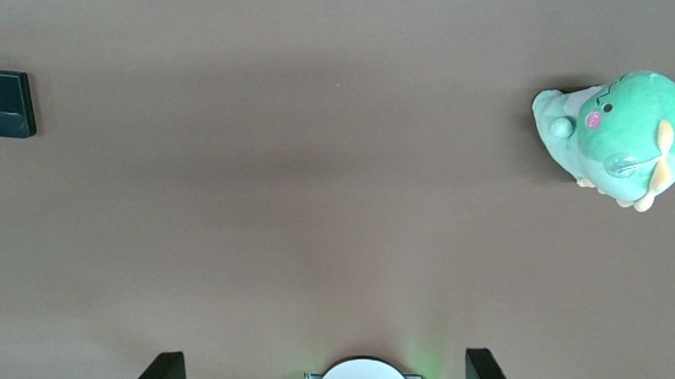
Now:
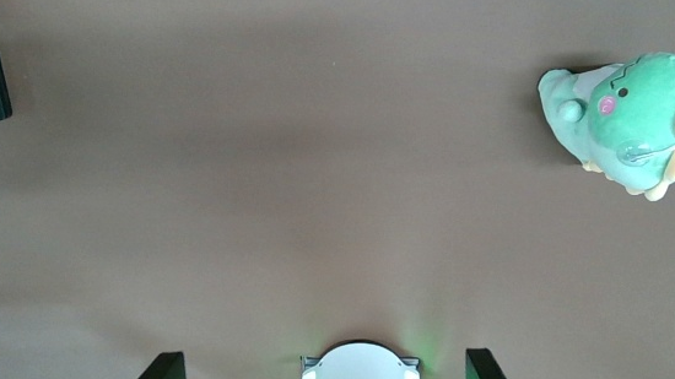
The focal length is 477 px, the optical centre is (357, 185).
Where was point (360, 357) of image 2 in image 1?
[362, 372]
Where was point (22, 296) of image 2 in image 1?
[35, 309]
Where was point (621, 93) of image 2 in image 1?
[606, 109]
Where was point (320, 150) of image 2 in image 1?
[325, 167]
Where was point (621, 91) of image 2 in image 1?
[606, 106]
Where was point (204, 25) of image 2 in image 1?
[217, 49]
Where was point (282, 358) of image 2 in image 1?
[286, 375]
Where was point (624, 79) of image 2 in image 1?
[608, 95]
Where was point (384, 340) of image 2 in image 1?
[387, 356]
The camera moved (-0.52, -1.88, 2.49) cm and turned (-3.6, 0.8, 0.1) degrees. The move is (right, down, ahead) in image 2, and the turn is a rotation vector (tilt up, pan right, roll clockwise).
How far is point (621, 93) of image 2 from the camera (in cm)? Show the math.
In image 1: (606, 109)
Lens distortion: small
Without the rotation = (606, 109) rotated by (3.6, -0.8, -0.1) degrees = (600, 78)
Disparity in x = 600 - 621 = -21 px
Pixels from centre = 600 - 357 = 243 px
Depth = (focal length · move right - pixels from centre · move ahead) / disparity = (477 · (-0.52) - 243 · 2.49) / (-21) = (-248.04 - 605.07) / (-21) = -853.11 / (-21) = 40.6 cm
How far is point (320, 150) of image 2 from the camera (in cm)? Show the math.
In image 1: (325, 167)
Lens distortion: small
Without the rotation = (325, 167) rotated by (3.6, -0.8, -0.1) degrees = (318, 137)
Disparity in y = 137 - 150 = -13 px
Pixels from centre = 137 - 185 = -48 px
Depth = (focal length · move down - pixels from centre · move ahead) / disparity = (477 · (-1.88) - (-48) · 2.49) / (-13) = (-896.76 - (-119.52)) / (-13) = -777.24 / (-13) = 59.8 cm
